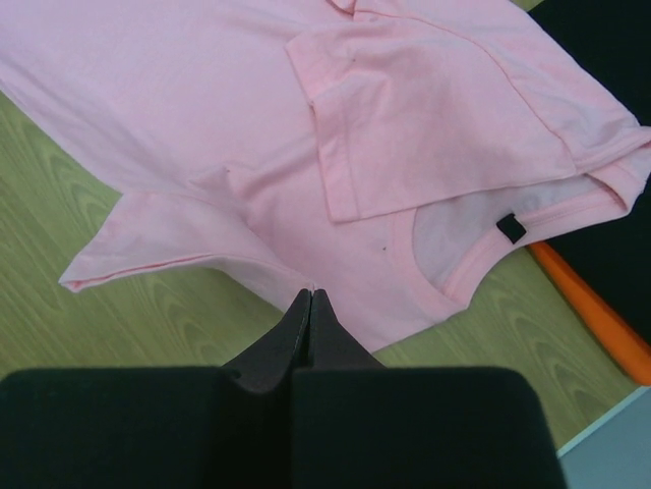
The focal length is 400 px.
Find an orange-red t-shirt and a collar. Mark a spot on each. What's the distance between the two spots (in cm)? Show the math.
Orange-red t-shirt: at (588, 304), depth ≈ 30.9 cm
Collar: at (458, 276), depth ≈ 32.4 cm
Offset in the image plane ≈ 9.9 cm
Depth offset = 32.4 - 30.9 = 1.5 cm
Total distance = √(offset in the image plane² + depth offset²) = √(9.9² + 1.5²) = 10.0 cm
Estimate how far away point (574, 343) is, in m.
0.327
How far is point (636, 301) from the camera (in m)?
0.285
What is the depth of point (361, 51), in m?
0.313
